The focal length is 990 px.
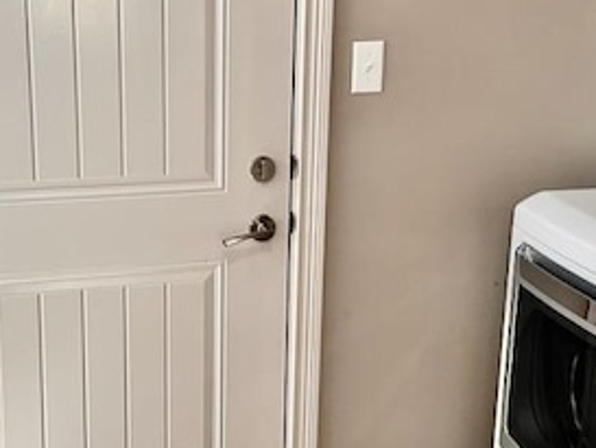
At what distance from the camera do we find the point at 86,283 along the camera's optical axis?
213 centimetres

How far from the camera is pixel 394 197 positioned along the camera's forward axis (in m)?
2.31

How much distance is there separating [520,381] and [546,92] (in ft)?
2.19

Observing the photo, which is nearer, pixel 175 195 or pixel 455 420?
pixel 175 195

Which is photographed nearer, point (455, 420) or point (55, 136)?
point (55, 136)

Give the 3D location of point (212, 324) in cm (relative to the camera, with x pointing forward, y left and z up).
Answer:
(226, 20, -23)

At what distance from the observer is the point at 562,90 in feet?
7.77

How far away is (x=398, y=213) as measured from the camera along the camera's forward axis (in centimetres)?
233

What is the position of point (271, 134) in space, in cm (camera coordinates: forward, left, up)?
(218, 6, 20)

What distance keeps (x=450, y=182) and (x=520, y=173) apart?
18cm

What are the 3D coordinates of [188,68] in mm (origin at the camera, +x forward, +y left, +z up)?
(2080, 232, 328)

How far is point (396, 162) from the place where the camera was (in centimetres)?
229

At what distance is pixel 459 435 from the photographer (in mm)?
2554

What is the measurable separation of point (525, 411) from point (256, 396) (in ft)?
1.99

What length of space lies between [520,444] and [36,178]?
48.2 inches

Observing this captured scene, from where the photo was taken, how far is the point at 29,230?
6.75 ft

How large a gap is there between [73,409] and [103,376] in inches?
4.0

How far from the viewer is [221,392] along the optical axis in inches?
90.6

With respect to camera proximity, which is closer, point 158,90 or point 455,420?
point 158,90

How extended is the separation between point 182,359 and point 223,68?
26.2 inches

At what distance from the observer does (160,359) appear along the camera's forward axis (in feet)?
7.33
